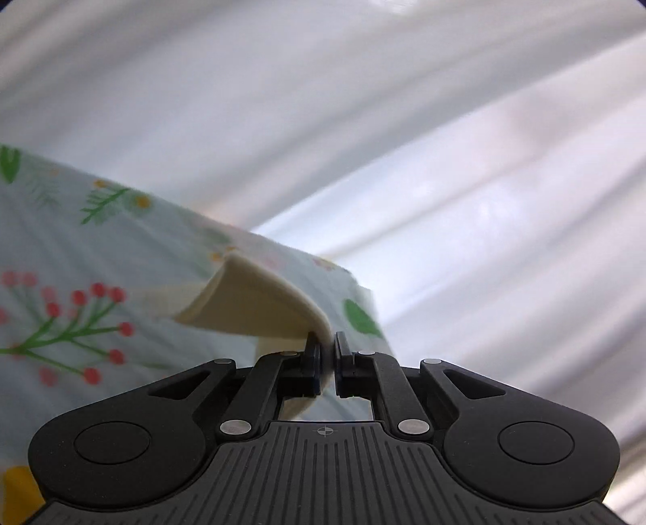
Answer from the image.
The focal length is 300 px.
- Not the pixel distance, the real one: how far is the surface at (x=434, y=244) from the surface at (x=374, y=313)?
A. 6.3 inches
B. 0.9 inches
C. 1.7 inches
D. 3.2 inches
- A
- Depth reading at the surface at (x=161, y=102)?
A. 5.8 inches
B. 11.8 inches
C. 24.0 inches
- B
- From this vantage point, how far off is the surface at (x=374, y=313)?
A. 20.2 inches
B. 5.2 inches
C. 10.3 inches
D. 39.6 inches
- A
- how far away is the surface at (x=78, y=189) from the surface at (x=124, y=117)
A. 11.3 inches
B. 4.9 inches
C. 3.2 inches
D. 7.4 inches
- D
